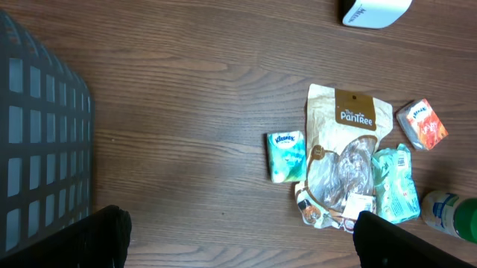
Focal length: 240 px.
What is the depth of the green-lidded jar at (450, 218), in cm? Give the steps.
Actual span ≈ 6.3 cm
Endpoints: (447, 233), (455, 194)
Span in pixels = √((455 - 447)² + (233 - 194)²) = 40 px
Distance from the camera = focal length × actual span / span in pixels = 240 × 6.3 / 40 = 37.8 cm
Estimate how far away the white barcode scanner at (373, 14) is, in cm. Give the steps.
Actual span ≈ 8.9 cm
Endpoints: (344, 14), (402, 14)
Span in pixels = 402 - 344 = 58 px
Distance from the camera = focal length × actual span / span in pixels = 240 × 8.9 / 58 = 36.8 cm
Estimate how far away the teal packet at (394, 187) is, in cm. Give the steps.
Actual span ≈ 11.9 cm
Endpoints: (387, 148), (400, 221)
Span in pixels = √((400 - 387)² + (221 - 148)²) = 74 px
Distance from the camera = focal length × actual span / span in pixels = 240 × 11.9 / 74 = 38.6 cm
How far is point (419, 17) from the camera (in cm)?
43.5
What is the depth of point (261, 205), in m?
0.38
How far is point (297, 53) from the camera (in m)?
0.40
